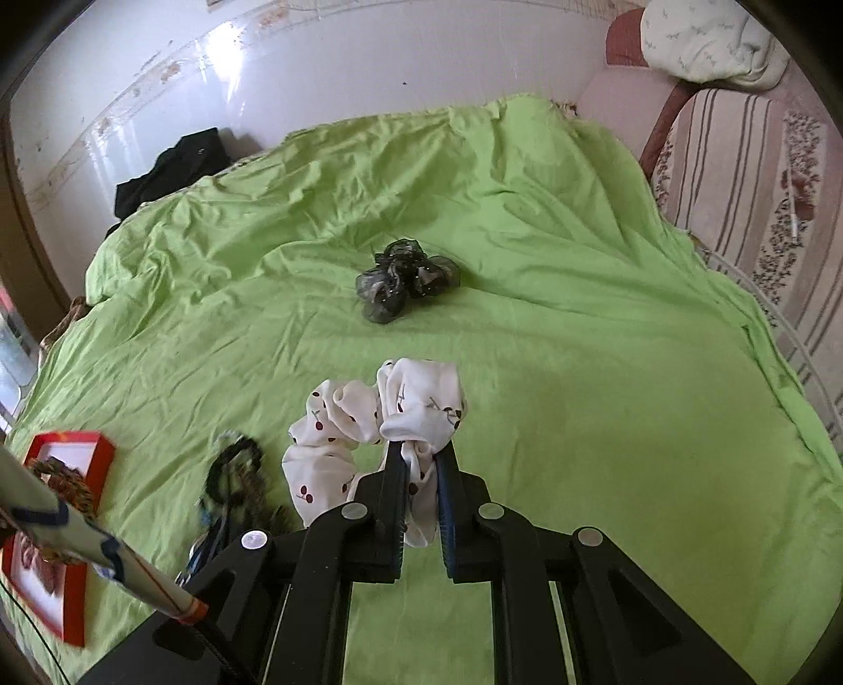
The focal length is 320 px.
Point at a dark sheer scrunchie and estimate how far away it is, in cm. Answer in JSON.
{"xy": [403, 280], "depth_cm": 31.3}
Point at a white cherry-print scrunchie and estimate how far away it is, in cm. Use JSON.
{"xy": [364, 422], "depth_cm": 13.0}
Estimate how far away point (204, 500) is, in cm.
19.5
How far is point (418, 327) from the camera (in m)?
0.319
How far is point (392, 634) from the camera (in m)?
0.138
